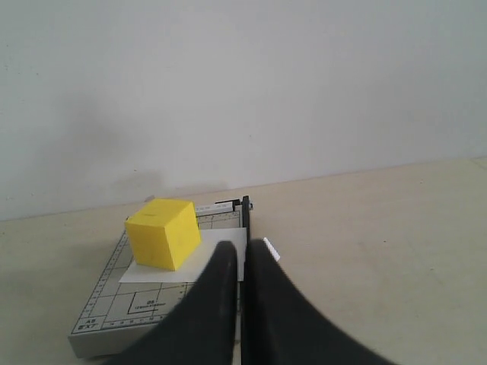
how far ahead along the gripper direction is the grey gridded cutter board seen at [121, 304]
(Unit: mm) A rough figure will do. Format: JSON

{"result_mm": 230}

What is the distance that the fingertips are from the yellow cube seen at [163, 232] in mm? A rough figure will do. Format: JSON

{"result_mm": 321}

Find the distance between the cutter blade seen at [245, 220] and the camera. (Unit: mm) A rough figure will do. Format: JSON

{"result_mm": 523}

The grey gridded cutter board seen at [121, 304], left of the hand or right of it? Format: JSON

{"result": "left"}

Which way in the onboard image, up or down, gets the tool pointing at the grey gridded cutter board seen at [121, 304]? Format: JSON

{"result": "down"}

